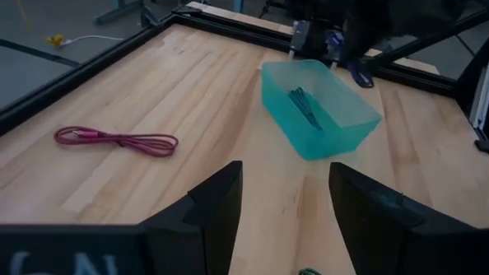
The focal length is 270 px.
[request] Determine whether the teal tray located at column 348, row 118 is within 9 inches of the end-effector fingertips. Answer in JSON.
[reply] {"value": false}
